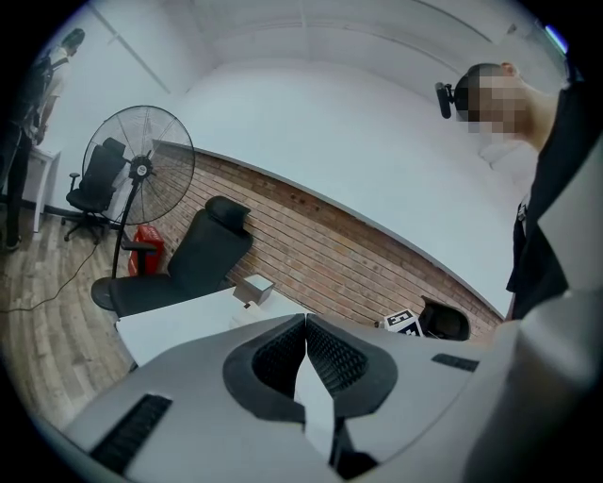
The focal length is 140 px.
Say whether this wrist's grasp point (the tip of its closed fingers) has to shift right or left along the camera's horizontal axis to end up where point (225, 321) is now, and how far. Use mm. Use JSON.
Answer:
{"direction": "left", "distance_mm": 277}

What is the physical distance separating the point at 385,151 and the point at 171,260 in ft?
5.543

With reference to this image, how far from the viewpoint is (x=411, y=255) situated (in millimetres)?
864

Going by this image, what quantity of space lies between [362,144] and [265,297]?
1126 millimetres

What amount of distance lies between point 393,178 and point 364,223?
1.154 ft

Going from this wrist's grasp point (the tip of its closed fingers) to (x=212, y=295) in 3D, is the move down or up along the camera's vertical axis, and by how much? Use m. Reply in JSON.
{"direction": "down", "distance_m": 0.165}

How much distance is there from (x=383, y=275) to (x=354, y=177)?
0.669 metres

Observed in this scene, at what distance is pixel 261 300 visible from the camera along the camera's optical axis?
622 mm

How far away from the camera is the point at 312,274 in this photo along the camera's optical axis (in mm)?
921

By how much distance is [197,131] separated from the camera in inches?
39.59

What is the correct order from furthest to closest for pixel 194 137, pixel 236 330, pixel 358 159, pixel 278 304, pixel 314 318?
1. pixel 194 137
2. pixel 358 159
3. pixel 278 304
4. pixel 314 318
5. pixel 236 330

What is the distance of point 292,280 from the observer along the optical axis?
0.929 m

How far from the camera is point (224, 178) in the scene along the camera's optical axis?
41.64 inches

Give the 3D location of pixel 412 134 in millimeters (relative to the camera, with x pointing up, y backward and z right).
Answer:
(842, -784, 843)

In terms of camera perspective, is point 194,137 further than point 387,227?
Yes

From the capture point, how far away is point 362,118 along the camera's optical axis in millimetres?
834

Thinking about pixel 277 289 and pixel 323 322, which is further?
pixel 277 289

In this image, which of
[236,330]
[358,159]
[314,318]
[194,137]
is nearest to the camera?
[236,330]

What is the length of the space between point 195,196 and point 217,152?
444 mm

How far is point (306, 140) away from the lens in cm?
86.5

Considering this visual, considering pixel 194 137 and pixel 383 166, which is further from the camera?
pixel 194 137

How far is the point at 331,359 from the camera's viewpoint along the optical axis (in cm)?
7.0

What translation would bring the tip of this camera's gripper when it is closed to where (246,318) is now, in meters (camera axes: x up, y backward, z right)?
(-0.173, -0.270, -0.179)

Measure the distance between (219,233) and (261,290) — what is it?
21.79 inches

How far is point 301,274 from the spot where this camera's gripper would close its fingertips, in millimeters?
832

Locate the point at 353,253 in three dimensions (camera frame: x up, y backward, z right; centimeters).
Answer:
(-7.0, -90.6, 33.0)

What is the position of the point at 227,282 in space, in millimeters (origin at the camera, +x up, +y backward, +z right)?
(-299, -972, -570)
